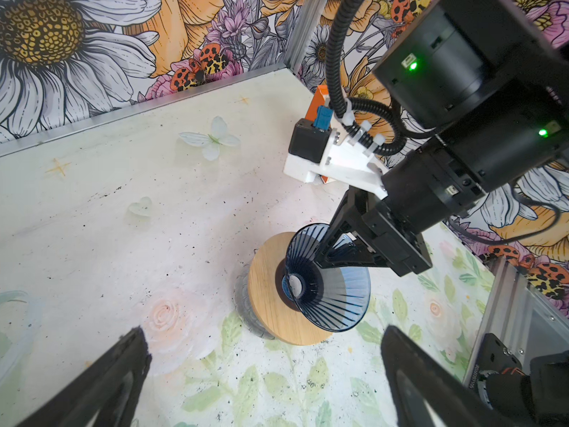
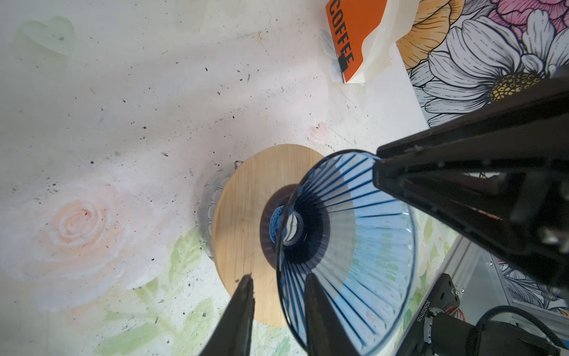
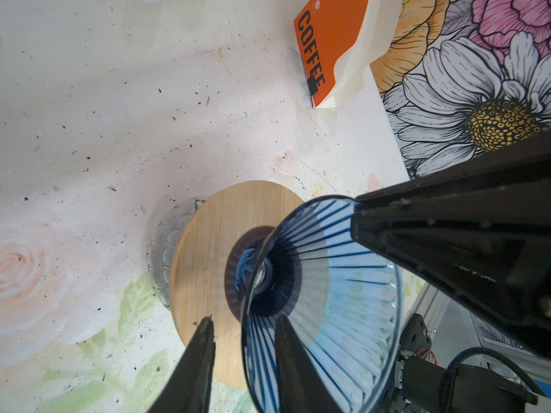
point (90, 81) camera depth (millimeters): 184
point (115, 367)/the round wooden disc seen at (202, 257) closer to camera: round wooden disc seen at (202, 257)
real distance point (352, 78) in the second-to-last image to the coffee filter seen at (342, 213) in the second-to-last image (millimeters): 255
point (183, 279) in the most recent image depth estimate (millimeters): 121
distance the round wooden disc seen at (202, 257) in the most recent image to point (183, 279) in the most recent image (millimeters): 15
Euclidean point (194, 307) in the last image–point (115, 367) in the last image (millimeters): 133
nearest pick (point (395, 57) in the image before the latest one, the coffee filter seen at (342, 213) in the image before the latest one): coffee filter seen at (342, 213) in the image before the latest one
